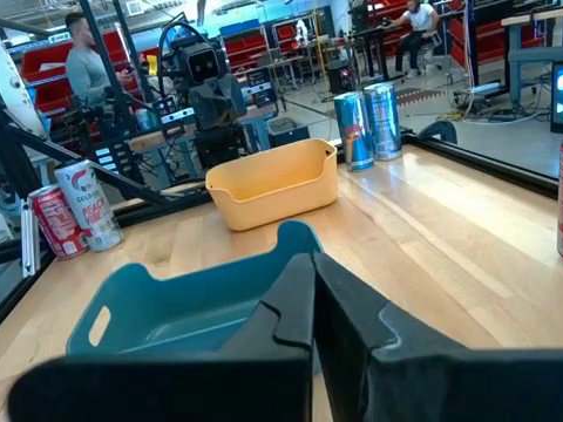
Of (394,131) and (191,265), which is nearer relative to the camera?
(191,265)

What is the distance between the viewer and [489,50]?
4.271 metres

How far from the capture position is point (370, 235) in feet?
1.560

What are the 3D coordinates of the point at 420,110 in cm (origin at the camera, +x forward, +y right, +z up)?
(454.3, 166.1, 120.0)

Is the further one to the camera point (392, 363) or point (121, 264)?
point (121, 264)

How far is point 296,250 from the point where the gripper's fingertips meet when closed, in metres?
0.275

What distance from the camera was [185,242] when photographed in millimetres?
602

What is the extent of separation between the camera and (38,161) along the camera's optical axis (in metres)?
0.713

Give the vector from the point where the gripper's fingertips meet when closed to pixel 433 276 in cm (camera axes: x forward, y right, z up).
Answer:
(26.3, 13.9, -4.5)

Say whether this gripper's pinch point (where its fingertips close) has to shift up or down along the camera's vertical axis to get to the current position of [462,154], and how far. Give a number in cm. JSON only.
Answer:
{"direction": "up", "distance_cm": 11.1}

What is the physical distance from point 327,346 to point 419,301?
0.283 m

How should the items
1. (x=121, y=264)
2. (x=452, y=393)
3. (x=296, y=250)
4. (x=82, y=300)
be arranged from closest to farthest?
(x=452, y=393) < (x=296, y=250) < (x=82, y=300) < (x=121, y=264)

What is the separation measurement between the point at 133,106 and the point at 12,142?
181.7 centimetres

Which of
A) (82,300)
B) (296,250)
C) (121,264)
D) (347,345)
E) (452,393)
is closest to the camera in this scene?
(452,393)

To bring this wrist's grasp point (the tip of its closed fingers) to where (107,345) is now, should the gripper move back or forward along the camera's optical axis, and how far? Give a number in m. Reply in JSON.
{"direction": "forward", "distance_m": 0.223}

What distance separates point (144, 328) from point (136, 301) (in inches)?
1.17

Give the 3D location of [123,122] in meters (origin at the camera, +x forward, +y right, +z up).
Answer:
(2.244, -0.939, 0.527)

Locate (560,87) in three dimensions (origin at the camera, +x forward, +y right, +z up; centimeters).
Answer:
(286.4, 210.9, 93.7)

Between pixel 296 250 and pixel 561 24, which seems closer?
pixel 296 250

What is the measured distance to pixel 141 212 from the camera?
2.463 feet

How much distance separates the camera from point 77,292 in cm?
53.6

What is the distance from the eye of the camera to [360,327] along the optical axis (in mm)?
67

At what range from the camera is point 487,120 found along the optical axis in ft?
11.947

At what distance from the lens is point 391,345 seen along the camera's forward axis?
0.198 feet

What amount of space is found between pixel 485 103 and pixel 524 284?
4.359 meters

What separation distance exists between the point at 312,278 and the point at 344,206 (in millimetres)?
494

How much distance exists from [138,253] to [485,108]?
422.2cm
